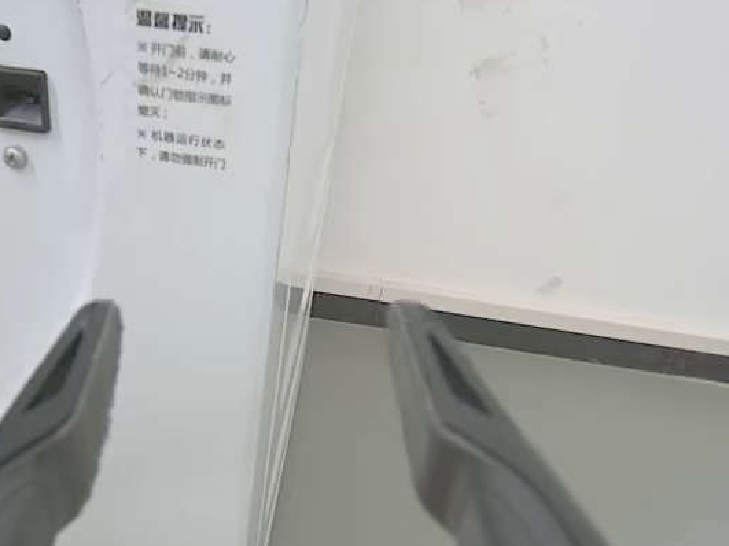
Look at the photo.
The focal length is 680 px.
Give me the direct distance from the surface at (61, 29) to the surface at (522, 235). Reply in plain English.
Straight-line distance, the surface at (61, 29) to the surface at (522, 235): 756 mm.
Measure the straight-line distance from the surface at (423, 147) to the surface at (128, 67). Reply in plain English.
Straight-line distance, the surface at (423, 147) to the surface at (128, 67): 681 mm.
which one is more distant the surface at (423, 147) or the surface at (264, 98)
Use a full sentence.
Of the surface at (423, 147) and the surface at (264, 98), the more remote from the camera is the surface at (423, 147).
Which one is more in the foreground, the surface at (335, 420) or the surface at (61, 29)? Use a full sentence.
For the surface at (335, 420) versus the surface at (61, 29), closer to the camera is the surface at (61, 29).
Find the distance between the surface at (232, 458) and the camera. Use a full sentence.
The scene depth at the surface at (232, 458) is 282 mm.
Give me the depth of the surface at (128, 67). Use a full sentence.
The surface at (128, 67) appears at a camera distance of 197 mm.
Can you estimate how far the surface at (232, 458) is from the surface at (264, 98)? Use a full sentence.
As the crow flies, the surface at (264, 98) to the surface at (232, 458) is 157 mm.
